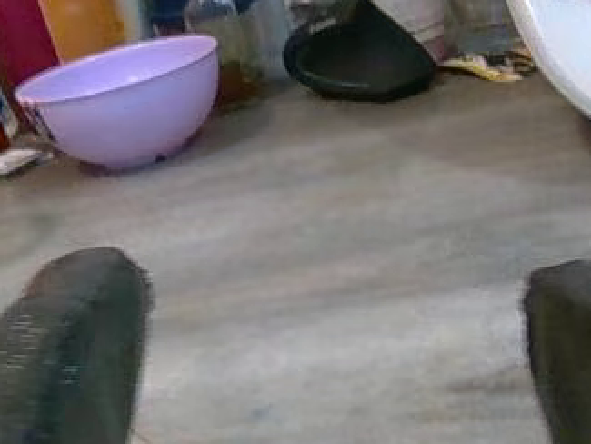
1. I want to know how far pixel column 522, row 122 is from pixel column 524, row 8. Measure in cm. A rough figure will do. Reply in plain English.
From pixel column 522, row 122 to pixel column 524, row 8 it is 10 centimeters.
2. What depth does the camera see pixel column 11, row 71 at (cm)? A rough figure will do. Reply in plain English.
The z-distance from the camera to pixel column 11, row 71 is 62 centimeters.
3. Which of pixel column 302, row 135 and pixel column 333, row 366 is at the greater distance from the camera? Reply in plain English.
Between pixel column 333, row 366 and pixel column 302, row 135, the one that lies farther from the camera is pixel column 302, row 135.
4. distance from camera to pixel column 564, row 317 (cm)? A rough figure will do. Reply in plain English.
Pixel column 564, row 317 has a depth from the camera of 9 centimeters.
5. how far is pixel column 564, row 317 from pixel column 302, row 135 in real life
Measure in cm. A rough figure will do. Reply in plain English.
As the crow flies, pixel column 302, row 135 to pixel column 564, row 317 is 41 centimeters.
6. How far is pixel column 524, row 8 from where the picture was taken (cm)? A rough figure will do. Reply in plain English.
In camera coordinates, pixel column 524, row 8 has a depth of 34 centimeters.
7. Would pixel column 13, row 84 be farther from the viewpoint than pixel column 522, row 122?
Yes
